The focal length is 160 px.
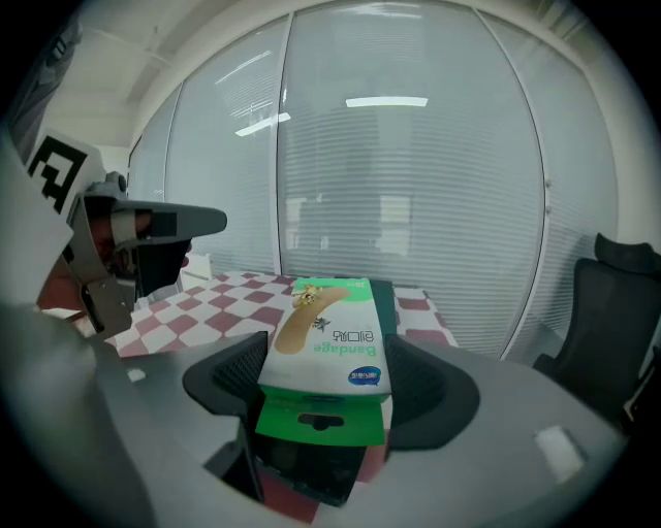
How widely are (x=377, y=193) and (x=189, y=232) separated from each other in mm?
480

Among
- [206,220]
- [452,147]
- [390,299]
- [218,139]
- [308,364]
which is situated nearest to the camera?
[308,364]

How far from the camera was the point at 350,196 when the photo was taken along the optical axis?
0.480 m

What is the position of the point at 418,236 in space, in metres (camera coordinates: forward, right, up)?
(0.454, 0.279, 0.079)

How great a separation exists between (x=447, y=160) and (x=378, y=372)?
0.585 m

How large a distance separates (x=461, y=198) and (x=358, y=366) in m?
0.562

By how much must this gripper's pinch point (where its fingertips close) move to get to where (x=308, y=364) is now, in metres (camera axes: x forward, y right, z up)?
(-0.029, -0.006, -0.005)

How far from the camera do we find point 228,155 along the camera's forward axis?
0.555 m

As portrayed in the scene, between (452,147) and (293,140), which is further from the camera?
(293,140)

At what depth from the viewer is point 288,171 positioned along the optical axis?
0.511 metres

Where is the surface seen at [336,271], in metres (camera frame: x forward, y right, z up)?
(0.554, 0.019, -0.037)

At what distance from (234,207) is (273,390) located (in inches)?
29.03

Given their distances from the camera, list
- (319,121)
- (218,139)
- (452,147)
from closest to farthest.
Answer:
(452,147) < (319,121) < (218,139)

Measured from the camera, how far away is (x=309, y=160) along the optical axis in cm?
48.3

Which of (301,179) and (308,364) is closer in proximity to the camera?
(308,364)

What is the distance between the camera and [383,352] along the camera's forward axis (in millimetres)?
84

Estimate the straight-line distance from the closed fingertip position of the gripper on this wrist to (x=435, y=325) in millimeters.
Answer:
293

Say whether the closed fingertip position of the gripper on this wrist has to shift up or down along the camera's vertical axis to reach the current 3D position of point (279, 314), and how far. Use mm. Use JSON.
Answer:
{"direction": "down", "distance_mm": 70}

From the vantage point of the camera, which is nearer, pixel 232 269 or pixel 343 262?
pixel 343 262

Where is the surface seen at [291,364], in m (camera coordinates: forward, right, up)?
(0.077, -0.022, -0.058)

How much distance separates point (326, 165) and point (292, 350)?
1.769 ft

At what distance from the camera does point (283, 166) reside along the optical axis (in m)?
0.511

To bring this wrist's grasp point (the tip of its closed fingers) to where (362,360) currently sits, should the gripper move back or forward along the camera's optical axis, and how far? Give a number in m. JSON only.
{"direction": "back", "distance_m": 0.027}

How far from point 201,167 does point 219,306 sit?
0.777m

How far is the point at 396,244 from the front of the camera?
47.9 centimetres

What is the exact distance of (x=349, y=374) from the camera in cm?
7.2

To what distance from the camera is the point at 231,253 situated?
67.4 cm
